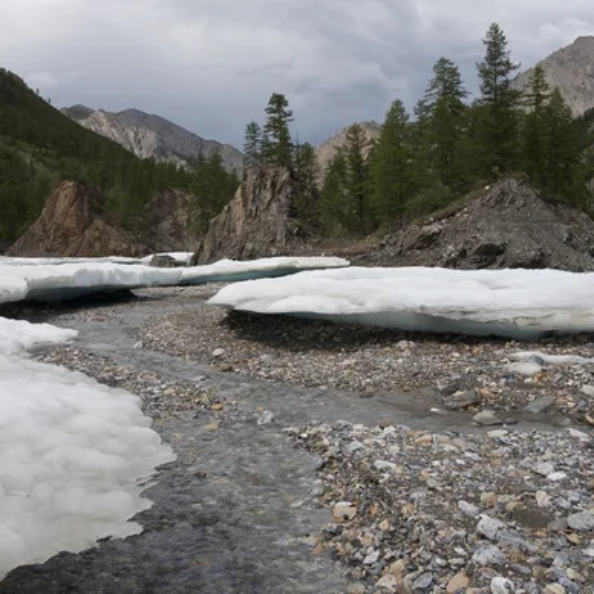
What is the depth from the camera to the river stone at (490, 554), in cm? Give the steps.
Edge pixels: (471, 556), (505, 554)
Actual size across the line of sight ≈ 26.6 cm
Apparent size = √((505 - 471)² + (556 - 554)²) = 34 px
Focal length ≈ 510 px
Distance = focal length · actual size / apparent size = 510 · 26.6 / 34 = 399.0 cm
